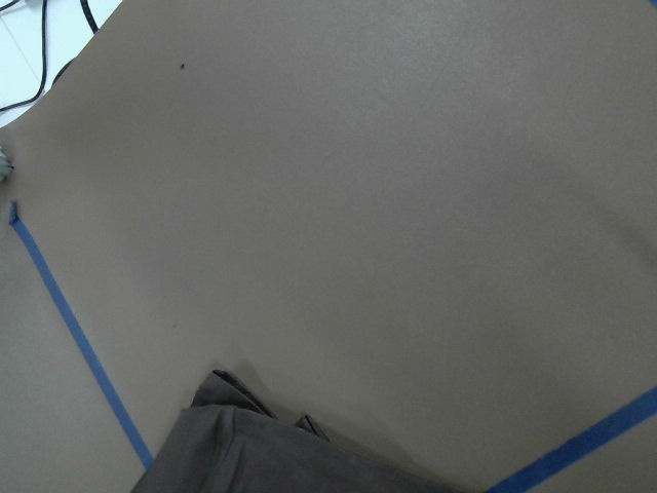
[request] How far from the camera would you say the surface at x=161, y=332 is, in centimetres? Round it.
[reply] 32 centimetres
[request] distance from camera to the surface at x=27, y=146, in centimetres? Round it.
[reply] 37 centimetres
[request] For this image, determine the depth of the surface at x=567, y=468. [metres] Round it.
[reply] 0.23 metres
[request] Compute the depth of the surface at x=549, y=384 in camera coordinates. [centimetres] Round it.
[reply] 24 centimetres
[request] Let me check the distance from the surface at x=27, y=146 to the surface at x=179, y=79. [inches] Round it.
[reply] 6 inches
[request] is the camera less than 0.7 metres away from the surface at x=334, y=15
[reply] yes
